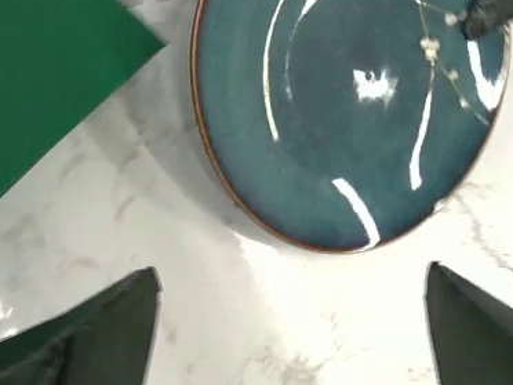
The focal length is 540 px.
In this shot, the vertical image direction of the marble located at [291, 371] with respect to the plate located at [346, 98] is down.
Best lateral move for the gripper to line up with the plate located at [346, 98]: right.
